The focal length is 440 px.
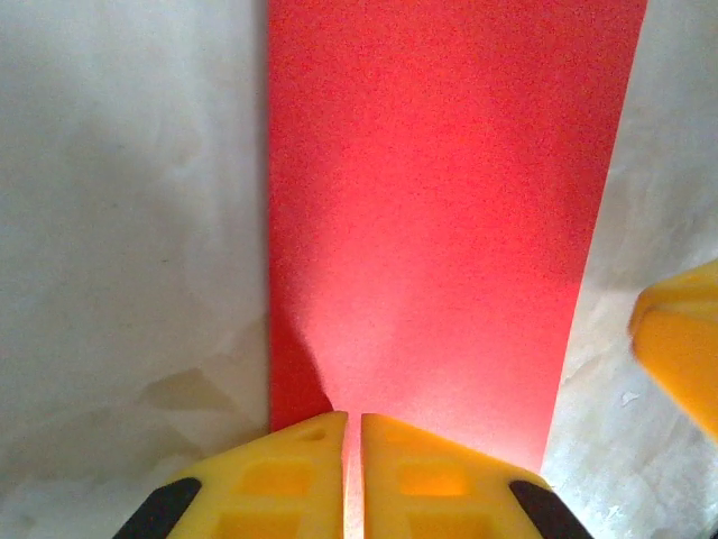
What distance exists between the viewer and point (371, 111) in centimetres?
7.5

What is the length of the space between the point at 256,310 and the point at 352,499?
5.5 centimetres

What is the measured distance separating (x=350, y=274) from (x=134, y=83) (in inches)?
1.81

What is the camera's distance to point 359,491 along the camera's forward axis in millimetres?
102

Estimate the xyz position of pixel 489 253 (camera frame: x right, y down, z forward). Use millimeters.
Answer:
(32, -5, 103)

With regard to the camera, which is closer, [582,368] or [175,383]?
[175,383]

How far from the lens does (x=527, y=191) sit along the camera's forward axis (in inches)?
4.11

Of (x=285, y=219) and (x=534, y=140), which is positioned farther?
(x=534, y=140)

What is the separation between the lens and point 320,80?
0.069m

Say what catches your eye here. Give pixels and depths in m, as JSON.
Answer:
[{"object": "tabletop", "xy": [123, 225], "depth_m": 0.060}, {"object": "paper", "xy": [438, 225], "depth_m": 0.092}]

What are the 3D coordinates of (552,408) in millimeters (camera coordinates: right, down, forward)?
(66, 44, 143)

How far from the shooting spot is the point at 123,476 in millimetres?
71

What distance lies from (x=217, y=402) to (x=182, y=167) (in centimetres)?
4.0

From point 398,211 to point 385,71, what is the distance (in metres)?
0.025

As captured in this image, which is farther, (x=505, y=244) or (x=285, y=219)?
(x=505, y=244)

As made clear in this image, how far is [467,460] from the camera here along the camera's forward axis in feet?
0.228

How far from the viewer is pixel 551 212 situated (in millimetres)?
112

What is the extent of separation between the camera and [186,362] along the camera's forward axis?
0.071m
